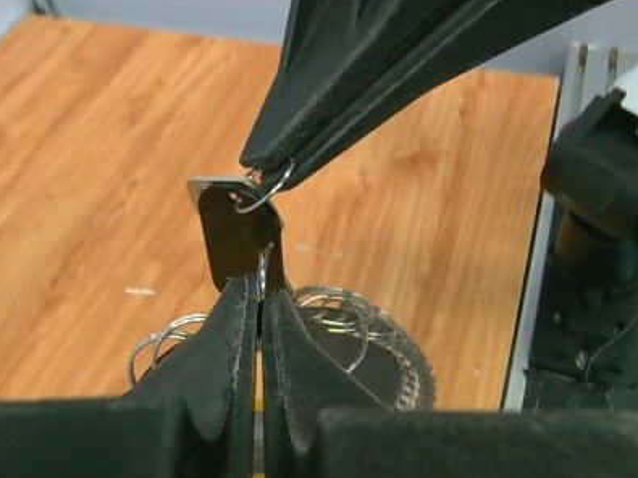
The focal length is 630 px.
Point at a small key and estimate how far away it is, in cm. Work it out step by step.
Position in the image: (236, 238)
Edge pixels: (205, 241), (282, 221)
Size in the image = √((282 - 205)² + (241 - 221)²) = 80 px
True size ≈ 2.1 cm
Depth = focal length × true size / size in the image = 630 × 2.1 / 80 = 16.5 cm
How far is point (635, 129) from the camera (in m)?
0.38
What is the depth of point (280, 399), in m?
0.08
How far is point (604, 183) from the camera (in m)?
0.38
